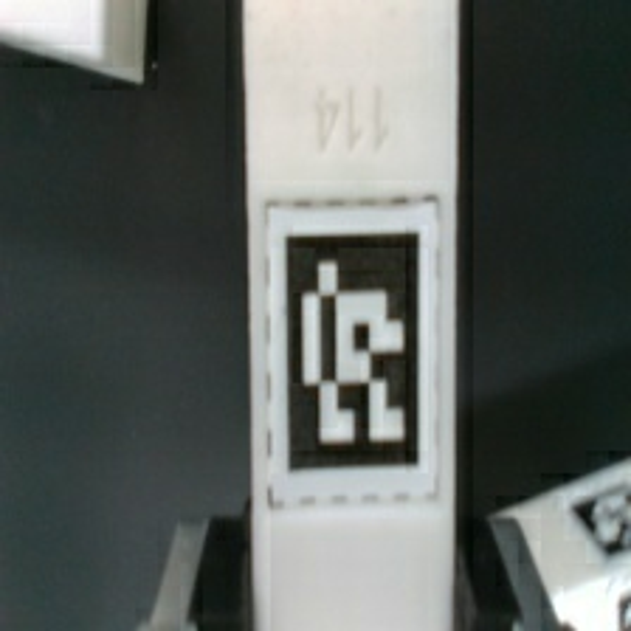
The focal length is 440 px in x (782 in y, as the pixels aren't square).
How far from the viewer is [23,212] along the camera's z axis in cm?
12.9

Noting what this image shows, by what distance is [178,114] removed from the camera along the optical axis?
0.129 metres

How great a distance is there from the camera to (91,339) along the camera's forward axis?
13.4 centimetres

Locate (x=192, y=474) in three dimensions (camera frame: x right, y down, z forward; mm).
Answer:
(-40, 29, 140)

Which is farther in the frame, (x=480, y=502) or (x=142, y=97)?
(x=480, y=502)

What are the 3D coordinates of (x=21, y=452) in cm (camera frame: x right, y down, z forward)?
(-9.1, 2.4, 13.6)

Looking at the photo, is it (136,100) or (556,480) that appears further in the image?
(556,480)

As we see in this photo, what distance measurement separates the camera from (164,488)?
0.459 feet

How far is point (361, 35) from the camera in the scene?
0.068m

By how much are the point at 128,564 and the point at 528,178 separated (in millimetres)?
143

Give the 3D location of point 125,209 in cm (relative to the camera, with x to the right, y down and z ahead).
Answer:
(-5.7, -1.7, 13.1)

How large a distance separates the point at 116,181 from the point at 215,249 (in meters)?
0.030

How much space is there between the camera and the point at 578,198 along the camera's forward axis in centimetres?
14.1

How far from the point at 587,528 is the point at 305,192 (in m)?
0.115

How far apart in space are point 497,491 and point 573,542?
23mm

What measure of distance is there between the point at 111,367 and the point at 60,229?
0.027m

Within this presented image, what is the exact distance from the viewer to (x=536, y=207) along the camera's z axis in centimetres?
14.0

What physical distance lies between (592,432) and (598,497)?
13 millimetres

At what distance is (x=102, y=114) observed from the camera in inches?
5.03

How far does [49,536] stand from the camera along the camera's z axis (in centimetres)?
13.9
